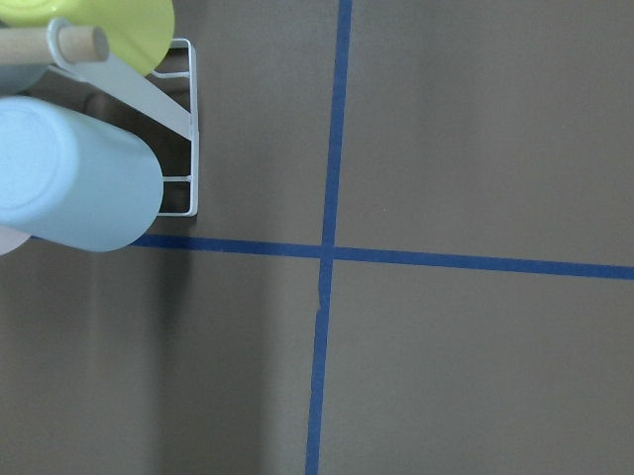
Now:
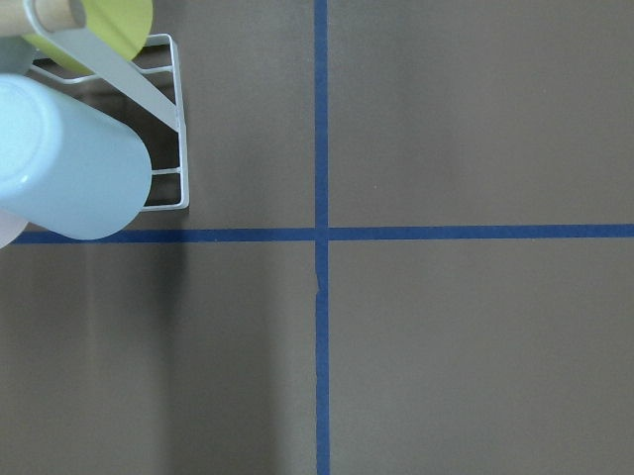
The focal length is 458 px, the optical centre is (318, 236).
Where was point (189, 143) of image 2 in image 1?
[201, 152]
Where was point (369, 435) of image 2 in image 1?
[358, 452]
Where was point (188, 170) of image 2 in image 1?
[199, 179]
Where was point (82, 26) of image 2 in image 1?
[104, 59]
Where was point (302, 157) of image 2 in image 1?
[314, 174]
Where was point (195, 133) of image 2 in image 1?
[208, 141]
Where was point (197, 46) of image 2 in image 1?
[216, 52]
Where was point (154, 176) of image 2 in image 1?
[164, 183]
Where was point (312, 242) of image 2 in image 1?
[317, 260]
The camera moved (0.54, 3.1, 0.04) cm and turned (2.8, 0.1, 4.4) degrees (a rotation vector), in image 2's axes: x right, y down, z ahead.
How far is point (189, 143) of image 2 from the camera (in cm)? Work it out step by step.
Same point in image 1: (201, 152)
Lens distortion: small
Corrected for the turn = (201, 152) rotated by (-2.8, -0.1, -4.4) degrees = (196, 184)
Disparity in y = 184 - 143 = 41 px
Pixels from centre = 184 - 236 = -52 px
Depth = (focal length · move down - pixels from centre · move ahead) / disparity = (458 · 3.1 - (-52) · 0.04) / 41 = (1419.8 - (-2.08)) / 41 = 1421.88 / 41 = 34.7 cm
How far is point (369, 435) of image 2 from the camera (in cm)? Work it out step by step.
Same point in image 1: (358, 452)
Lens distortion: small
Corrected for the turn = (358, 452) rotated by (-2.8, -0.1, -4.4) degrees = (376, 476)
Disparity in y = 476 - 435 = 41 px
Pixels from centre = 476 - 236 = 240 px
Depth = (focal length · move down - pixels from centre · move ahead) / disparity = (458 · 3.1 - 240 · 0.04) / 41 = (1419.8 - 9.6) / 41 = 1410.2 / 41 = 34.4 cm
